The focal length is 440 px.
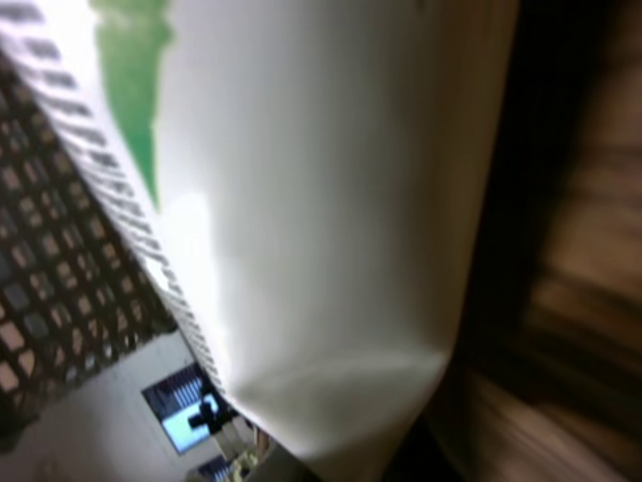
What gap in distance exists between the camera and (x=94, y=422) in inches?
133.95

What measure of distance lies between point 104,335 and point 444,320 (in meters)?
0.53

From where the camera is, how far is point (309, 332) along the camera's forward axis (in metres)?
0.06

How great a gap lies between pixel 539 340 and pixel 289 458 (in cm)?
4.7

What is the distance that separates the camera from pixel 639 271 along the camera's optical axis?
0.05 m

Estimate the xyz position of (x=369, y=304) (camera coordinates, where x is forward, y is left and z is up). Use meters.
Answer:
(0.060, -0.007, -0.009)

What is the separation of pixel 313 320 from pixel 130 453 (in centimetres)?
389.9

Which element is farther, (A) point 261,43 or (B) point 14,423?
(B) point 14,423

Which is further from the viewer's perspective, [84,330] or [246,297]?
[84,330]

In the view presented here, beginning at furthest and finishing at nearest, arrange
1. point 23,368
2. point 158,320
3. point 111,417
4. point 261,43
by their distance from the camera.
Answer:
1. point 111,417
2. point 158,320
3. point 23,368
4. point 261,43

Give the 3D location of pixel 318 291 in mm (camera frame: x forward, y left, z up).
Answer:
(58, 0, -7)

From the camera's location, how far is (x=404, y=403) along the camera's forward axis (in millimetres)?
71

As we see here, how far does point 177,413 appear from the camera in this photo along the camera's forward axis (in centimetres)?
327.0

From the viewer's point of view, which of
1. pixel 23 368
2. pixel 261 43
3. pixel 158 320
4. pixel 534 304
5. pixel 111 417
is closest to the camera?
pixel 261 43

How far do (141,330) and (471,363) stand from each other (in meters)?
0.51

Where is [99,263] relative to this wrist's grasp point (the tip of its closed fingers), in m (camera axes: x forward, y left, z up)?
(0.407, 0.252, 0.010)

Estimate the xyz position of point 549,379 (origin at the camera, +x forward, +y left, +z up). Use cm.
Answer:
(6.8, -3.7, -2.3)

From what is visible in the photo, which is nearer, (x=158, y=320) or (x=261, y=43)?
(x=261, y=43)

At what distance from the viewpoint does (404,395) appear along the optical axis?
7.0cm

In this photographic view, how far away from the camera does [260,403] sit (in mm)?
69

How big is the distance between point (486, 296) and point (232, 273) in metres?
0.04

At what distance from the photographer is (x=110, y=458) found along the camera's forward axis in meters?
3.34

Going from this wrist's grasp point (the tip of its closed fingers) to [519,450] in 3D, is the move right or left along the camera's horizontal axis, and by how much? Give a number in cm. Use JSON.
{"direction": "right", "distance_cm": 3.3}

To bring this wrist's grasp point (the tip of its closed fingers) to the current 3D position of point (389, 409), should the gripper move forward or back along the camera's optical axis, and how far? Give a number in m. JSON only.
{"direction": "back", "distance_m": 0.024}

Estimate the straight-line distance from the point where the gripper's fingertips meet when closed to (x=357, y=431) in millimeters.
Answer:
23

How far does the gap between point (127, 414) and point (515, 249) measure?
3908 millimetres

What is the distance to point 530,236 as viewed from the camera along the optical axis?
0.06m
